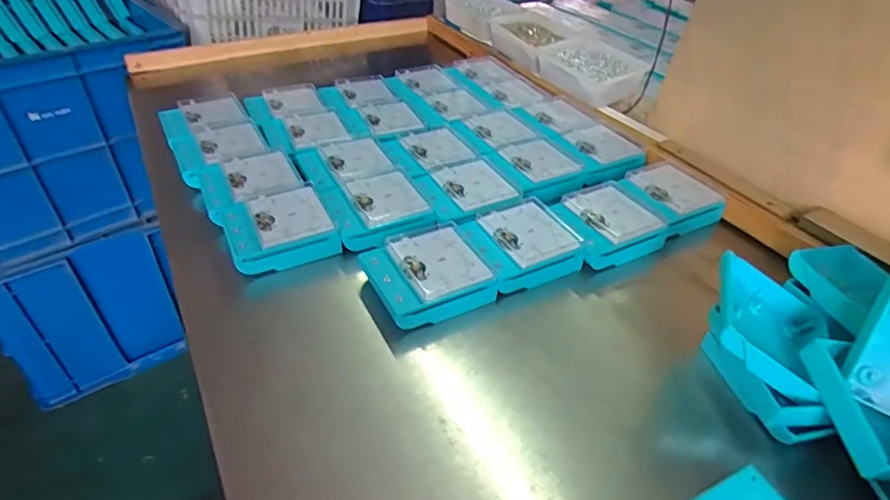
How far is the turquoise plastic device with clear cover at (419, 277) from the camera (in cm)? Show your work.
Edges: (376, 293), (480, 255)
Actual size ≈ 11.7 cm
Apparent size = √((480 − 376)² + (293 − 255)²) = 111 px
Focal length ≈ 520 px
Depth = focal length × actual size / apparent size = 520 × 11.7 / 111 = 54.8 cm
